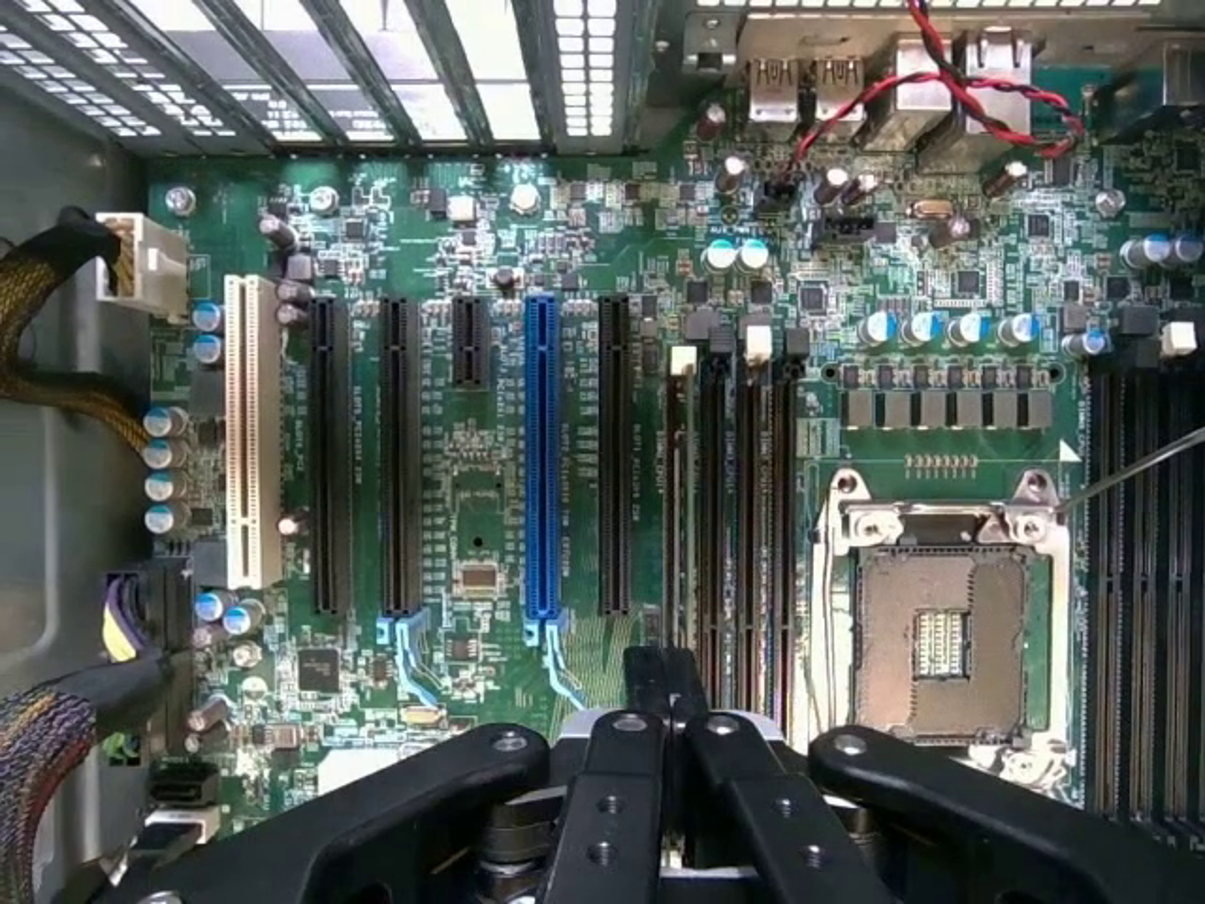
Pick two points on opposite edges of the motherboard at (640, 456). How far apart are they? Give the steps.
Real size ≈ 27.0 cm
Opposite edges: (151, 474), (1086, 441)
Size in the image = √((1086 - 151)² + (474 - 441)²) = 936 px
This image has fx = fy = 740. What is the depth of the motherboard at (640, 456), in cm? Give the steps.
Distance from the camera = focal length · real size / size in the image = 740 · 27.0 / 936 = 21.3 cm
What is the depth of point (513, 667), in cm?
21.8
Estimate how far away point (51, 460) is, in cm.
18.7
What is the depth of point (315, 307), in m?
0.20
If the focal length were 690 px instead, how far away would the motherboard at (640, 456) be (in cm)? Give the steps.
Distance from the camera = focal length · real size / size in the image = 690 · 27.0 / 936 = 19.9 cm
